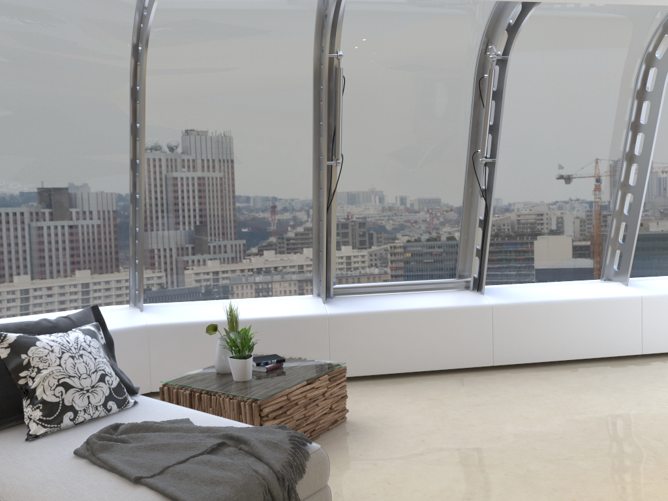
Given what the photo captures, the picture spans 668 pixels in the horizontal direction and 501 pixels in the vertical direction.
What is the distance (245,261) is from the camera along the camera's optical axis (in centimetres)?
541

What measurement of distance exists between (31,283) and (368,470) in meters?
3.15

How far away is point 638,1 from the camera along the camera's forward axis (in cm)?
402

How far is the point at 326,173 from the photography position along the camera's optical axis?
16.2 feet

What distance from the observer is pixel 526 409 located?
14.2 ft

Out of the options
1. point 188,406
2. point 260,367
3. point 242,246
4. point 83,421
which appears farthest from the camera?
point 242,246

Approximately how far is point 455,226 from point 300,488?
362cm

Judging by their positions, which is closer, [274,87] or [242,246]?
[274,87]

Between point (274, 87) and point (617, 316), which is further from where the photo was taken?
point (617, 316)

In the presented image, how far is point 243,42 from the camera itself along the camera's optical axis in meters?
4.72

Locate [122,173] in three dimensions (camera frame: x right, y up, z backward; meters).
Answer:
(-1.80, 0.66, -4.91)

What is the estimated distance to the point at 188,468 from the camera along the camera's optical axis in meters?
2.32

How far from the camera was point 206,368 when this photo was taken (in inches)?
163

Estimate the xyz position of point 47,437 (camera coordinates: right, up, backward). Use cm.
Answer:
(-138, -90, -278)

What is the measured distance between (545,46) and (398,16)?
1.41m

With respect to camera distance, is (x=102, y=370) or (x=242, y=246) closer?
(x=102, y=370)

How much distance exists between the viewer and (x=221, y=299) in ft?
18.0

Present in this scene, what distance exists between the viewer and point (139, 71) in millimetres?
4664

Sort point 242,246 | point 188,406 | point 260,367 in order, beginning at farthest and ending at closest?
point 242,246, point 260,367, point 188,406

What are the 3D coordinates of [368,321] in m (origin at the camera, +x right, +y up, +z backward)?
(0.31, -0.63, -5.19)

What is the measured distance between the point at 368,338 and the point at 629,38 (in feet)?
11.7

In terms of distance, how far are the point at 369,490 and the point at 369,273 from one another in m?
2.77

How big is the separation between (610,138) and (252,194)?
348cm
